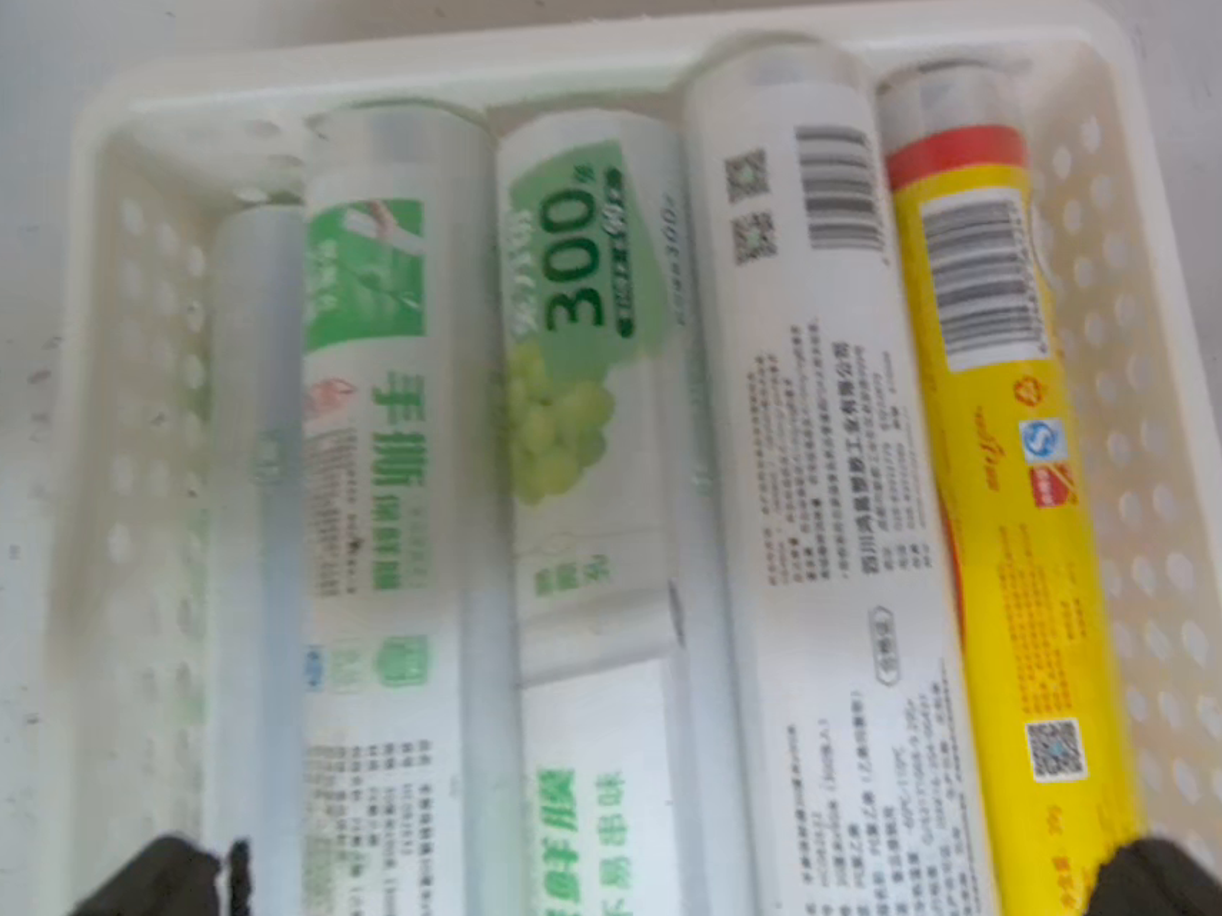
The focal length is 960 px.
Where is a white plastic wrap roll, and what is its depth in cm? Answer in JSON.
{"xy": [415, 762], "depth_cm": 19.4}
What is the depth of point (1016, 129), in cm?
24.2
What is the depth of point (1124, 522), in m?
0.24
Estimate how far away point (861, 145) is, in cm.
22.1
